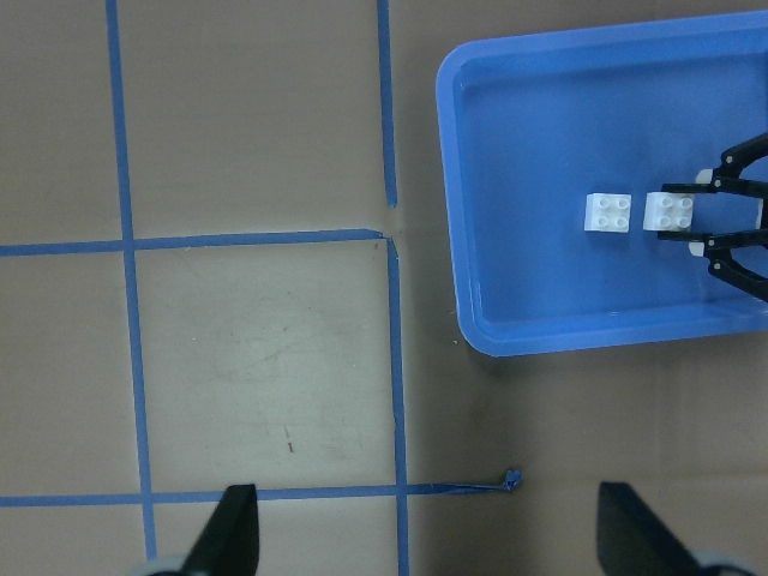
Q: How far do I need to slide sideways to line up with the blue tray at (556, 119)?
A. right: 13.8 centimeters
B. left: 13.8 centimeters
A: A. right: 13.8 centimeters
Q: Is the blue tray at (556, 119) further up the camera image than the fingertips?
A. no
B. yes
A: B. yes
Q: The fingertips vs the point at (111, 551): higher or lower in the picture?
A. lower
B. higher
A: B. higher
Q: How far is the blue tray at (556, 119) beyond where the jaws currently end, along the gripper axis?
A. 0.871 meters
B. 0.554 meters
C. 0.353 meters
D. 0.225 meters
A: C. 0.353 meters
